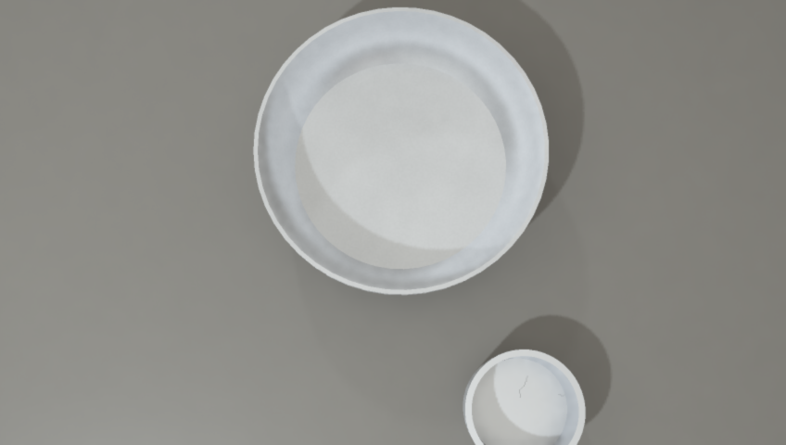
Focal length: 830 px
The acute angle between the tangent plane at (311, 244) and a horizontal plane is 57°.
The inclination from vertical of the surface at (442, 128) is 90°.
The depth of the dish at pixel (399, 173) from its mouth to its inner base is 2.6 cm.
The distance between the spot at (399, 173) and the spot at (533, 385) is 9.1 cm.
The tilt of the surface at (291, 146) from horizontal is 45°.
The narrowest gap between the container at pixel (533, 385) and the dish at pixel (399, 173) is 2.7 cm.
